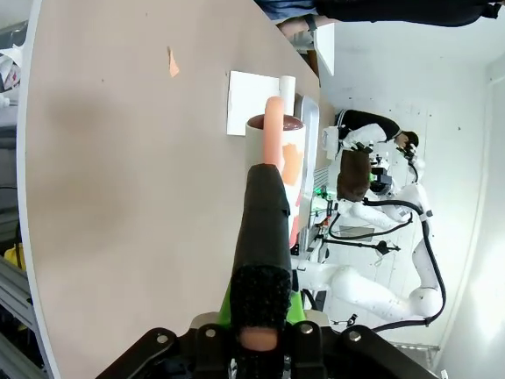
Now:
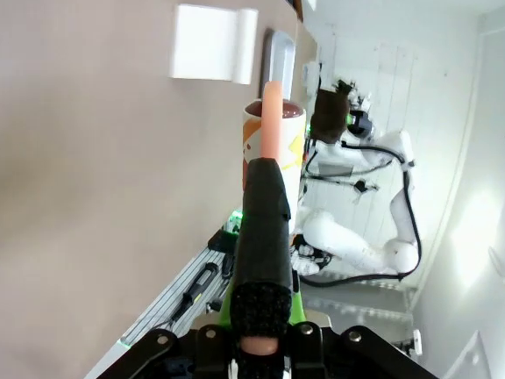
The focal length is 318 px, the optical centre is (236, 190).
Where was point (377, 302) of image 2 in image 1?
hidden
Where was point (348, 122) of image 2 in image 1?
[371, 179]
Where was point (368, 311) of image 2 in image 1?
hidden
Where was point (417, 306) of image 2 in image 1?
[440, 364]
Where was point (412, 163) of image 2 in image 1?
[430, 213]
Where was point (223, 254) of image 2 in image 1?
hidden
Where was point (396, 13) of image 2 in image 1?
[409, 73]
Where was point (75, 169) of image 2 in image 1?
[152, 203]
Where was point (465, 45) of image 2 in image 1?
[477, 97]
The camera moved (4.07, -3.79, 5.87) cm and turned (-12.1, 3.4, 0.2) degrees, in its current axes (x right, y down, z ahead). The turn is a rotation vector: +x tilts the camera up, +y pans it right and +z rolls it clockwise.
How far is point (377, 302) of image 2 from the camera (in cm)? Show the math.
Match in image 1: hidden, so can't triangulate
Depth by eye ≈ 380.7 cm
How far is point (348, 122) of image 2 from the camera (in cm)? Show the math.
Match in image 1: (371, 179)
Lens distortion: too large to triangulate
Depth by eye ≈ 93.3 cm
